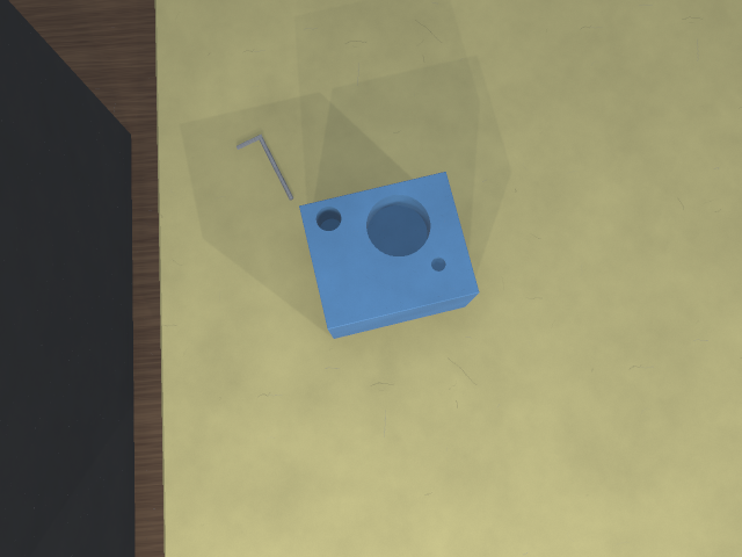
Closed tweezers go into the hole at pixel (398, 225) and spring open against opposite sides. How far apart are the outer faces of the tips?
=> About 50 millimetres.
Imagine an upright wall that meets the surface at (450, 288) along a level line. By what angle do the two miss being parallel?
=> About 90 degrees.
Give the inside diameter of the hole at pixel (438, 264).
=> About 11 millimetres.
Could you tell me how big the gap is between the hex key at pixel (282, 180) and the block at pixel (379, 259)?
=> About 33 millimetres.
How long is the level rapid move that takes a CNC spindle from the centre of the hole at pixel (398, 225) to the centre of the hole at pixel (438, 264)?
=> About 43 millimetres.
